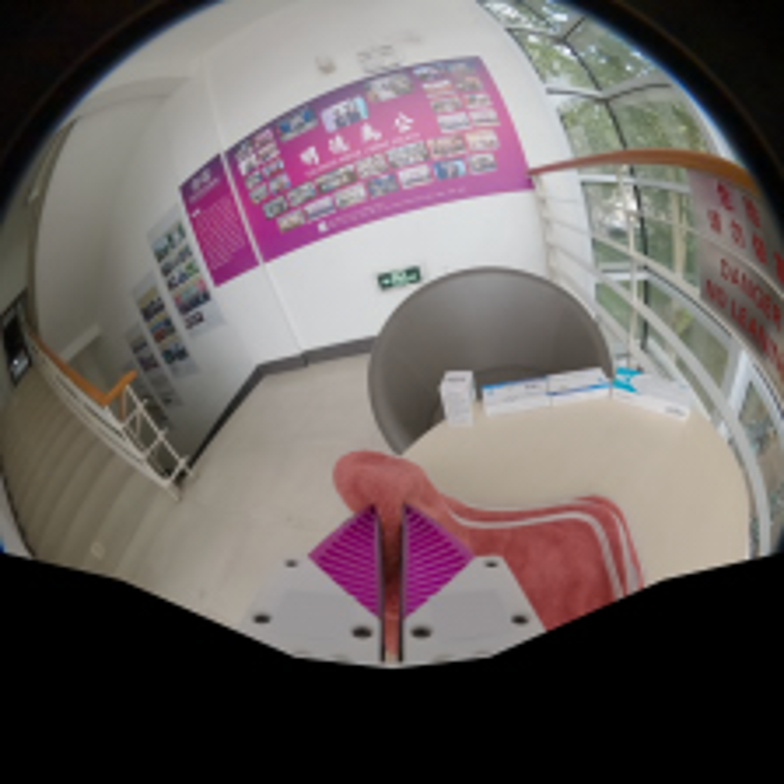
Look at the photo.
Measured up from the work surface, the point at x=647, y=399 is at 1.5 cm.
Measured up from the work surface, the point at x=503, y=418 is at 0.0 cm.
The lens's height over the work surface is 32.2 cm.
